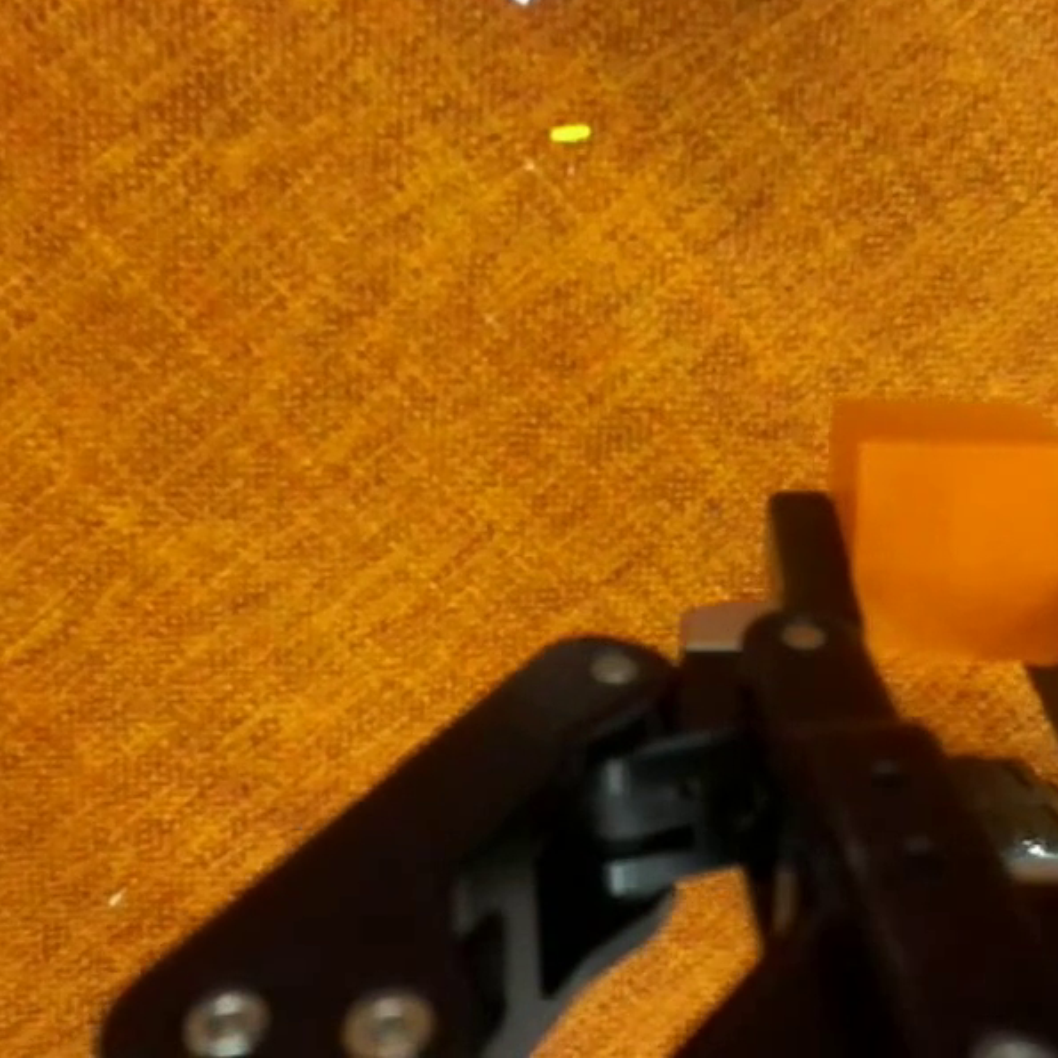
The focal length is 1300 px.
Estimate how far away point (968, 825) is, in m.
0.093
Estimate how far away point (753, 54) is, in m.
0.223
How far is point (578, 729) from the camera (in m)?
0.110
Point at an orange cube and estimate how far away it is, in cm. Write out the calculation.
Location: (957, 477)
Opposite edges: (952, 650), (960, 403)
Span in pixels = sqrt((960 - 952)^2 + (650 - 403)^2) = 247 px
Actual span: about 2.9 cm
Depth = focal length * actual span / span in pixels = 1300 * 2.9 / 247 = 15.3 cm
